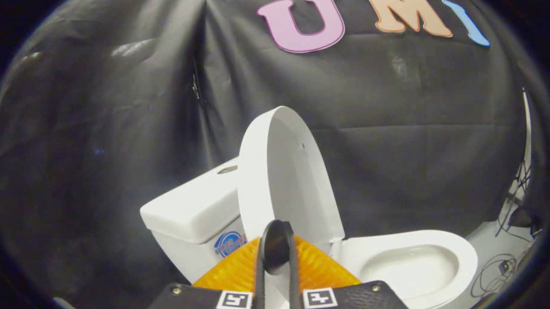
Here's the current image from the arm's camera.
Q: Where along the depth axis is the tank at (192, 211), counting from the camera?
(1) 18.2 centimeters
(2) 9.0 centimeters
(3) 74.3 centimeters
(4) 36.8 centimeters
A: 1
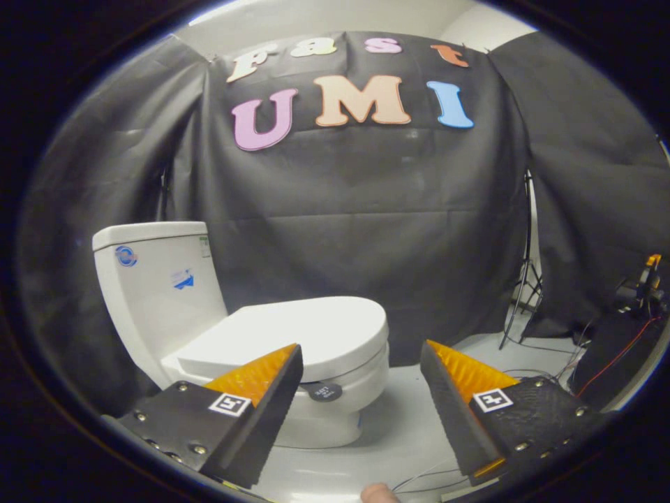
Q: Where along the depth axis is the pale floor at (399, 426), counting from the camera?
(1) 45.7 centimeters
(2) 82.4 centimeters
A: 1
